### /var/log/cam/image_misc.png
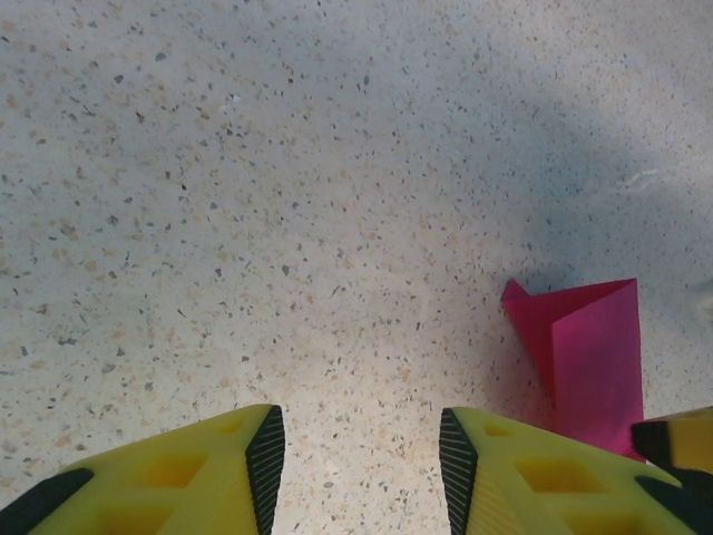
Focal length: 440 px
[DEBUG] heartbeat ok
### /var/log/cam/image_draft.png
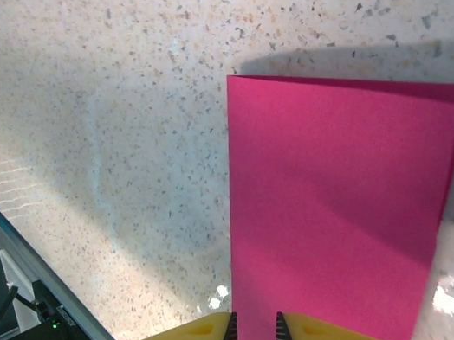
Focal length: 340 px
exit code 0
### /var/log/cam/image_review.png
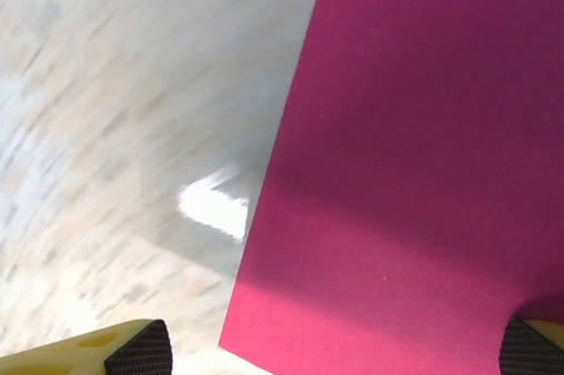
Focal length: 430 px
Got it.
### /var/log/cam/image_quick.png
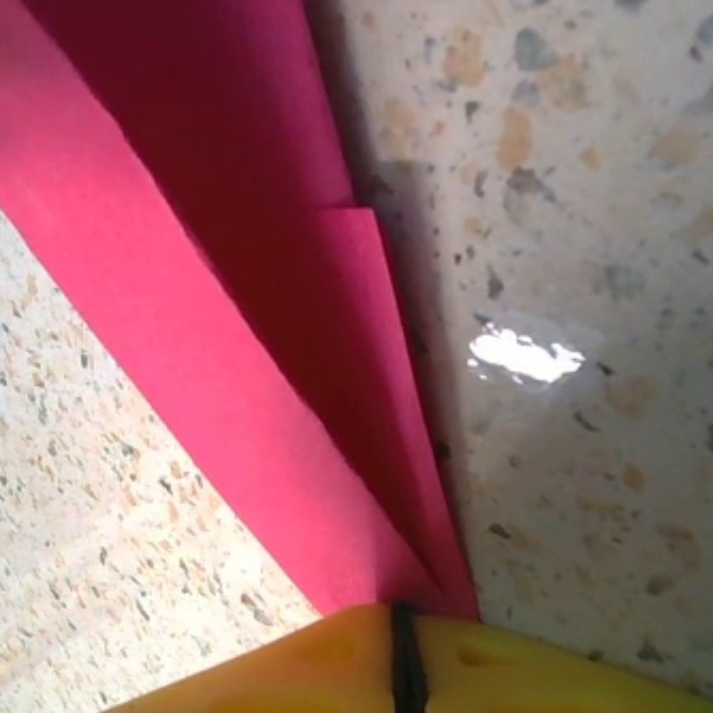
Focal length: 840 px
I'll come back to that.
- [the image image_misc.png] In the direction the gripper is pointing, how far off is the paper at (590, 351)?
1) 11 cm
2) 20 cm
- 1
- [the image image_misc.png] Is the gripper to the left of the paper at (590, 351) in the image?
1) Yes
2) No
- 1
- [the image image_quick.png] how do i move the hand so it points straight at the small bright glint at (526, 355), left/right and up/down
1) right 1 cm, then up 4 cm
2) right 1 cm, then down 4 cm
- 1
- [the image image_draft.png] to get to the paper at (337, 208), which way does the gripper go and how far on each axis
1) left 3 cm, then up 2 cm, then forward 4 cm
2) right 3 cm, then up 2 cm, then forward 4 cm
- 2
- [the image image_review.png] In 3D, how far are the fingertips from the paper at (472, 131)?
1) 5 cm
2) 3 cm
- 1
